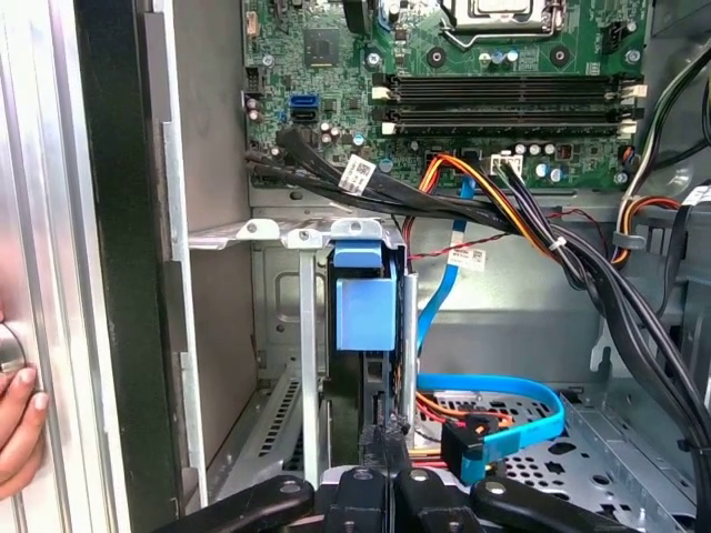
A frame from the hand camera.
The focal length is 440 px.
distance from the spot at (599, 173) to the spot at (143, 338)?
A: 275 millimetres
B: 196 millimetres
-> A
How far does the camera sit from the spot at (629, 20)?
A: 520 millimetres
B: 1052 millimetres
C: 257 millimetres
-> C
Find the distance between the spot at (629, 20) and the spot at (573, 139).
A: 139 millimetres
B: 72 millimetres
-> B
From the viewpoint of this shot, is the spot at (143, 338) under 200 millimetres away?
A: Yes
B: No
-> A
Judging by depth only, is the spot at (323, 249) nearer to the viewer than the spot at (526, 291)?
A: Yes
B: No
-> A
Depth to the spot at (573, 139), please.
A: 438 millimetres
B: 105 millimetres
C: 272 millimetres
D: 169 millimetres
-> C
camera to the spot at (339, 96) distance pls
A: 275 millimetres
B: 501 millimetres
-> A
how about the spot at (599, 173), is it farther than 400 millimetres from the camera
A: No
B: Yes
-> A
